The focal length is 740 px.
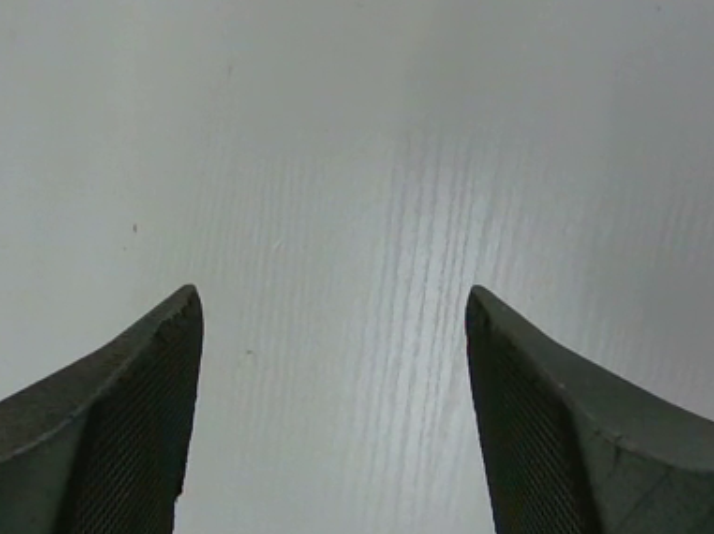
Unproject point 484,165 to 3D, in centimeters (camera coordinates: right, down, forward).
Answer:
(4.5, -3.6, 25.9)

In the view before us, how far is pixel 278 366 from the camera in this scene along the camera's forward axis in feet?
0.997

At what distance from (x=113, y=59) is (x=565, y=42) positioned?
210mm

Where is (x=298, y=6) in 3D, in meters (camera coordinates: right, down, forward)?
(-0.024, -0.106, 0.290)

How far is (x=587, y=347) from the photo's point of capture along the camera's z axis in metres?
0.247

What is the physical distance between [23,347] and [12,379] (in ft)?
0.062

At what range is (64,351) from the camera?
14.20 inches

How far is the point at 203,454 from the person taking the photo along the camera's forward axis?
0.324 meters

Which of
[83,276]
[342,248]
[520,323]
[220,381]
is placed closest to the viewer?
[520,323]

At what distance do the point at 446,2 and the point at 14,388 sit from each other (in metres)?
0.289

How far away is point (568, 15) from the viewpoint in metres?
0.243

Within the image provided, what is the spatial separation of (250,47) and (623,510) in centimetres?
26.9

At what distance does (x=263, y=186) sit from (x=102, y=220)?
0.094 meters

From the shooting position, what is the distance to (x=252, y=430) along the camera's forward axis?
1.022ft

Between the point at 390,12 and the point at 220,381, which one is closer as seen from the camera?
the point at 390,12

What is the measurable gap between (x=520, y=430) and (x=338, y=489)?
202 millimetres

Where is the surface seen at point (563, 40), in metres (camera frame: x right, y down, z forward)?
(0.070, -0.077, 0.244)

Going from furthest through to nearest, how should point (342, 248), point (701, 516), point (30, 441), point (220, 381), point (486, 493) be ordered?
point (220, 381)
point (342, 248)
point (486, 493)
point (30, 441)
point (701, 516)

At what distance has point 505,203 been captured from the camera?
25.7cm

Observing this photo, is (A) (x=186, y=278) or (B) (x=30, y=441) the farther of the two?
(A) (x=186, y=278)

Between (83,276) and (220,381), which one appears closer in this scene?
(220,381)

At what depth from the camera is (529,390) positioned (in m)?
0.099

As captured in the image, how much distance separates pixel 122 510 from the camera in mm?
95
